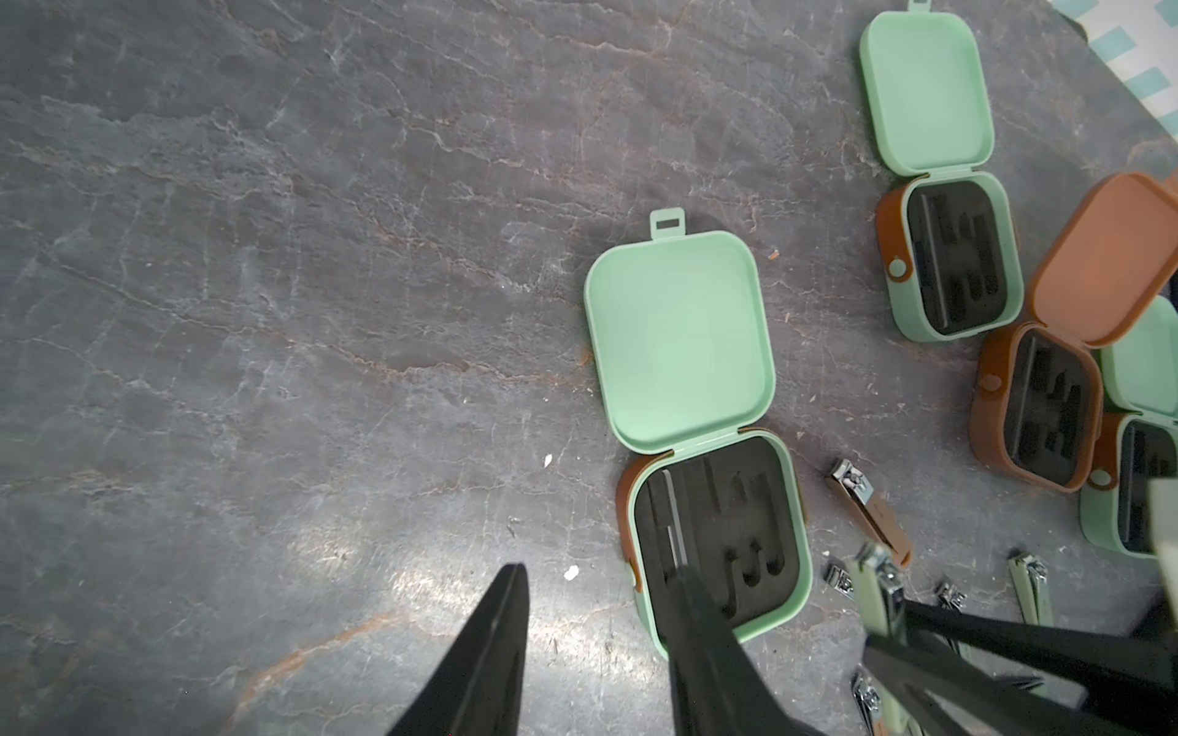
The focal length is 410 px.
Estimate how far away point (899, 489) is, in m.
0.29
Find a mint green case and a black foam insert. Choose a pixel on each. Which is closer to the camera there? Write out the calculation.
Mint green case: at (672, 289), depth ≈ 23.1 cm
Black foam insert: at (951, 210), depth ≈ 29.8 cm
Compare the depths: 23.1 < 29.8
Closer: mint green case
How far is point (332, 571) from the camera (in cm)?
19.6
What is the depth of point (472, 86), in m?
0.22
